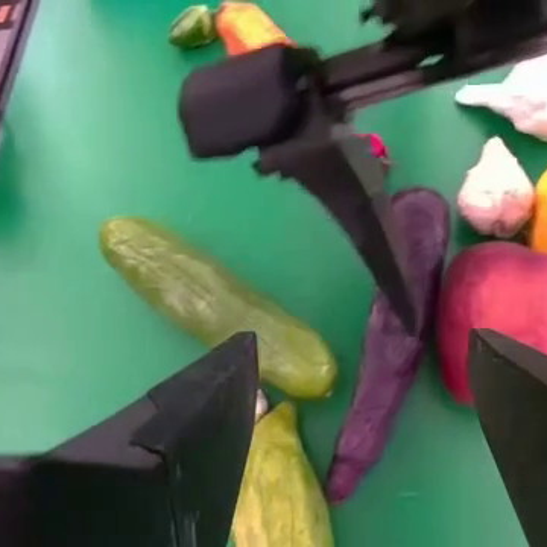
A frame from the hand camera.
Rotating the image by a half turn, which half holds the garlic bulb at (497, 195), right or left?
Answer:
left
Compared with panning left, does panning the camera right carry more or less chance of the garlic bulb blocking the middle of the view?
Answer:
more
